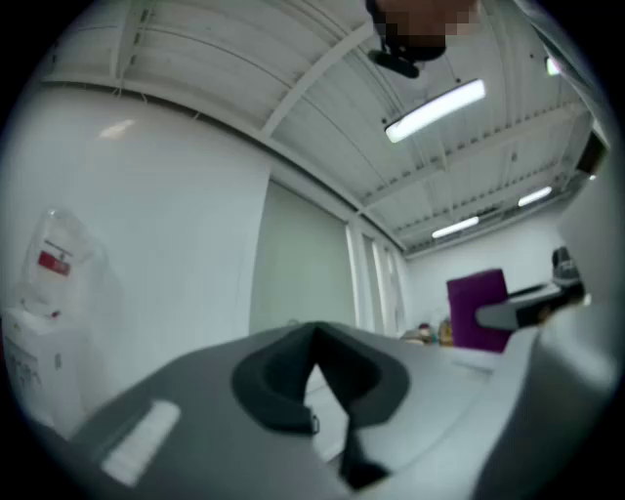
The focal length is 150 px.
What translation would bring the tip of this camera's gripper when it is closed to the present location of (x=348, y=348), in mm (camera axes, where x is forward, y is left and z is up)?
(-37, -12, -2)

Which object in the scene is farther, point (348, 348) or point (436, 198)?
point (436, 198)

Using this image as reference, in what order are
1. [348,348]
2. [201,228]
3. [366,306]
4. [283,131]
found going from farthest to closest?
[366,306] → [283,131] → [201,228] → [348,348]

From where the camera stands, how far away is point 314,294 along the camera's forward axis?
1.556 m

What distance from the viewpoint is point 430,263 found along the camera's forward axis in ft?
12.573

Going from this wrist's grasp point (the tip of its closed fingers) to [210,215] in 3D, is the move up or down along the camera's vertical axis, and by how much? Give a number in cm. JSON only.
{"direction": "up", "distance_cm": 30.1}

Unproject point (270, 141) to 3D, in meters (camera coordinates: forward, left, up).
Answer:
(1.295, 0.439, 1.143)

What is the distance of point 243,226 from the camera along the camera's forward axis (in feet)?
3.474

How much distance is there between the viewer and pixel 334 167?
1.840 meters

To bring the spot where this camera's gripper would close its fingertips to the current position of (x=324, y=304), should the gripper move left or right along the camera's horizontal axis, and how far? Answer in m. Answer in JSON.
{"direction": "right", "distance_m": 0.124}

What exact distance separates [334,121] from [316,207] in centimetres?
112.2

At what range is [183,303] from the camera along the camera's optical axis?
2.088 ft

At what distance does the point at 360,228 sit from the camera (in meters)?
2.680

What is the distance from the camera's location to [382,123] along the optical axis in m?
1.244

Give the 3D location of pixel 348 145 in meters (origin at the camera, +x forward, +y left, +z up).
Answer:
(1.545, -0.426, 1.276)

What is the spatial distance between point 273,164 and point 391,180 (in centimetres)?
176.0

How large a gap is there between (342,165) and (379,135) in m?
0.614

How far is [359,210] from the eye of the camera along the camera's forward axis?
2.434 metres

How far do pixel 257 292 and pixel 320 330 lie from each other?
116.3cm

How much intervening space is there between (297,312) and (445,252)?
474.7 centimetres

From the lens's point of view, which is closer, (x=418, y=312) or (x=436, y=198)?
(x=436, y=198)

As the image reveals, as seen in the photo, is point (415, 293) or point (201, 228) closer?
point (201, 228)

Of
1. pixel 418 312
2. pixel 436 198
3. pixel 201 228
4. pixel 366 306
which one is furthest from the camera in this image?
pixel 418 312

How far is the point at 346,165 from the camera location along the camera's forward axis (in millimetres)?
1813

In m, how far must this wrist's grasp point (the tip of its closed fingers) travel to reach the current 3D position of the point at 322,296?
1.596

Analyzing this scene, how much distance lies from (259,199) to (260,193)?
71 millimetres

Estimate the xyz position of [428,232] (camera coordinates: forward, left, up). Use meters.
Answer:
(3.487, -3.219, 0.493)
